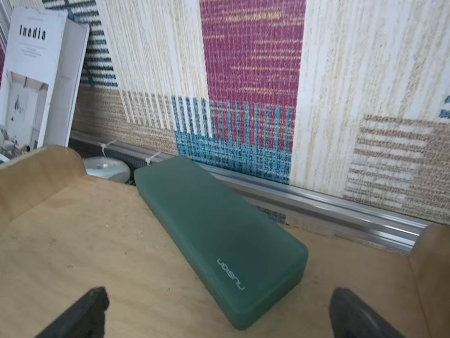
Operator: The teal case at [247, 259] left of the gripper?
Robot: No.
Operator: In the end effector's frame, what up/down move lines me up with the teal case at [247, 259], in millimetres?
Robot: It's 43 mm down.
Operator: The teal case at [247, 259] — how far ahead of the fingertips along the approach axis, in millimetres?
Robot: 63 mm along the approach axis.
